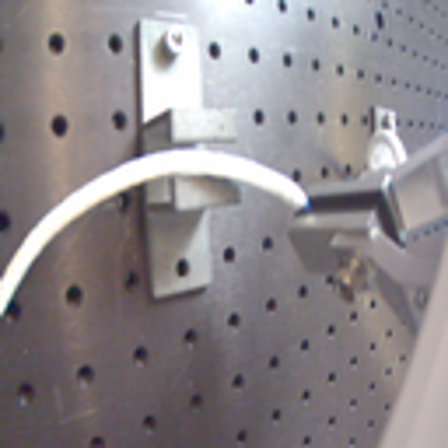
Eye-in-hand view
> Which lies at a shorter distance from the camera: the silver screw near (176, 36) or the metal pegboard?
the silver screw
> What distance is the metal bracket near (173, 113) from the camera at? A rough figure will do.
12 centimeters
